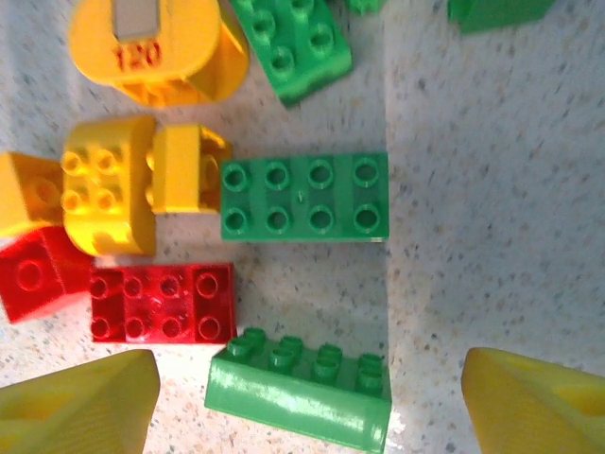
In the picture, is the yellow lego at pixel [168, 52] further left or further right than the green brick at pixel [328, 396]? -> left
in the frame, does the green brick at pixel [328, 396] sit left or right of the red lego at pixel [161, 303]? -> right
Compared to the yellow lego at pixel [168, 52], is the green brick at pixel [328, 396] down or up on screen? -> down
Is the width of the green brick at pixel [328, 396] under 1.4 centimeters? Yes or no? -> no
Does the red lego at pixel [161, 303] come in wider than 6 centimeters? Yes or no? -> no
